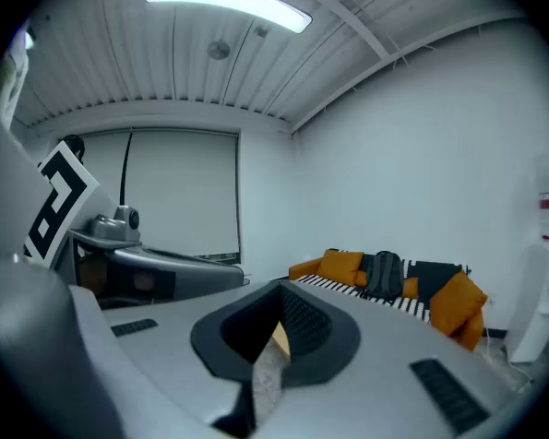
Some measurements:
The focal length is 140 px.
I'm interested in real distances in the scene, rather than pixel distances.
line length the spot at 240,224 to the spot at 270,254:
2.3 feet.
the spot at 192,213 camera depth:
6.3 feet.
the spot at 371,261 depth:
3.9 feet.
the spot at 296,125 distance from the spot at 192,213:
7.6 feet.
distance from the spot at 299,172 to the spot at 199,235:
6.6 feet.
